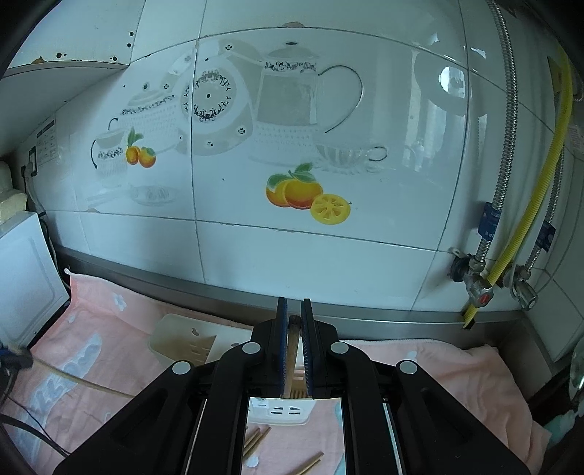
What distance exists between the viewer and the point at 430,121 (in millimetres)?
186

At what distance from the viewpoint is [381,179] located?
22.9cm

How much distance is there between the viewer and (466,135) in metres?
0.181

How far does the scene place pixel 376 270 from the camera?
0.286 m

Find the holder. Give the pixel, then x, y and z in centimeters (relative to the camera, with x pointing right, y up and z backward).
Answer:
(186,341), at (-12.8, -11.4, -23.7)

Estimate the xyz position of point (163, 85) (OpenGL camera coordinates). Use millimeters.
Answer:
(-165, 210, -198)

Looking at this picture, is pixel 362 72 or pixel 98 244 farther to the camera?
pixel 98 244

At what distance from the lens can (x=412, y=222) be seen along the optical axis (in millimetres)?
247

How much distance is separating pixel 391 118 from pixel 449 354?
0.371 metres

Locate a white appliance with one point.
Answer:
(26, 285)

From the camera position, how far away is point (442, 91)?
16.4 cm

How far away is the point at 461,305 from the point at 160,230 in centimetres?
51.0

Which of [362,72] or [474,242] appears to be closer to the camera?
[362,72]

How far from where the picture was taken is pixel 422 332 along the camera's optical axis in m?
0.297

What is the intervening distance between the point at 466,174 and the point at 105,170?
0.532 m

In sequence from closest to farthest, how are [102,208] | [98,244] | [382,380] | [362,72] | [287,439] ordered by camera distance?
[382,380] → [362,72] → [287,439] → [102,208] → [98,244]

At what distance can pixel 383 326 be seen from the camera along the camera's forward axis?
0.299m

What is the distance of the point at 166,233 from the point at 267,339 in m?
0.287

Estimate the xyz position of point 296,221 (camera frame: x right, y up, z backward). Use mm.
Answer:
(6, 32, -269)
